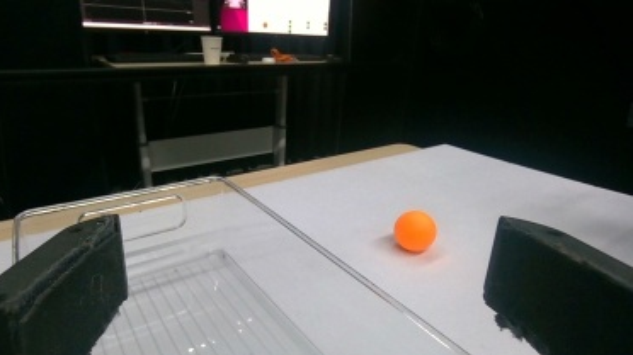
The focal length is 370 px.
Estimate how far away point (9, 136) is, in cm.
129.0
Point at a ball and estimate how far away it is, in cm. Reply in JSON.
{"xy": [416, 231], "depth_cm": 35.6}
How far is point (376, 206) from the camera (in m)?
0.481
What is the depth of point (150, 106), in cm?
187.4
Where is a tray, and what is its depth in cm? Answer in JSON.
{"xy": [235, 323], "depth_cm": 28.0}
